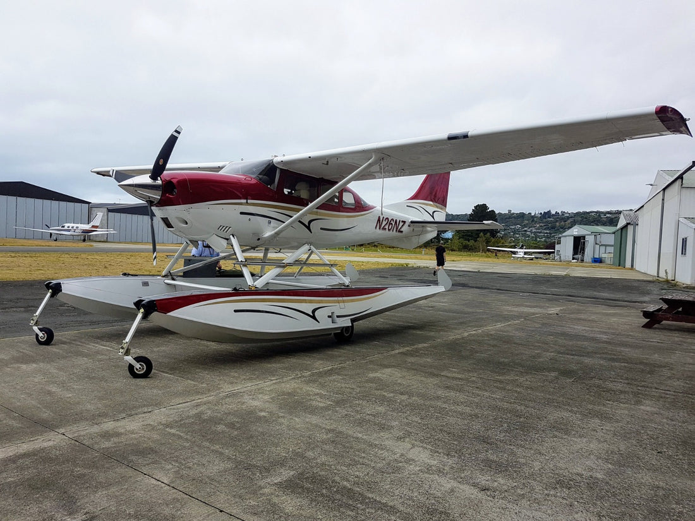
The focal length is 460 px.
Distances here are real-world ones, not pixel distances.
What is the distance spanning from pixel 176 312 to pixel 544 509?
13.1 feet

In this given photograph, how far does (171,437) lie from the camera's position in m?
3.31

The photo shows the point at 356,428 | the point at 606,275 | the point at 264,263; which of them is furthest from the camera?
the point at 606,275

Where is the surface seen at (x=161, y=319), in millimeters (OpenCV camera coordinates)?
(-2030, 648, 4980)

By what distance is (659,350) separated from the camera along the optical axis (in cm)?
695

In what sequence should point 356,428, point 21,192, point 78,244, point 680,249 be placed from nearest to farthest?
1. point 356,428
2. point 680,249
3. point 78,244
4. point 21,192

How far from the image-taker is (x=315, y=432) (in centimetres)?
347

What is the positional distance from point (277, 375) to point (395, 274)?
1537 centimetres

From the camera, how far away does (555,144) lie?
21.2 feet

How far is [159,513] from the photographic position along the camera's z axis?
2340 mm

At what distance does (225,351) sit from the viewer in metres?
6.23

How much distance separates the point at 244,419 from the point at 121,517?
4.74 feet

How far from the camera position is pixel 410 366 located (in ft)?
18.4

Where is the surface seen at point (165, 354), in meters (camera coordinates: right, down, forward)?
(-2.36, 1.22, 5.92)

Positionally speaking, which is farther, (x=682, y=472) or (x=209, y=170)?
(x=209, y=170)

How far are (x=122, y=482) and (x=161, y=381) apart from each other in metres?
2.18

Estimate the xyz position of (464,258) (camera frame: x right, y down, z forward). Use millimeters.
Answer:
(11383, -184, 44344)

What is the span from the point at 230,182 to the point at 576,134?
4.87 metres

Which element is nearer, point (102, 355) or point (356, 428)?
point (356, 428)

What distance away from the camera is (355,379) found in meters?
5.00

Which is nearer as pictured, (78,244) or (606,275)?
(606,275)

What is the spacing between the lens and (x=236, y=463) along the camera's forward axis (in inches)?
116

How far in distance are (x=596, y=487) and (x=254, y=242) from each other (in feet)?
19.7
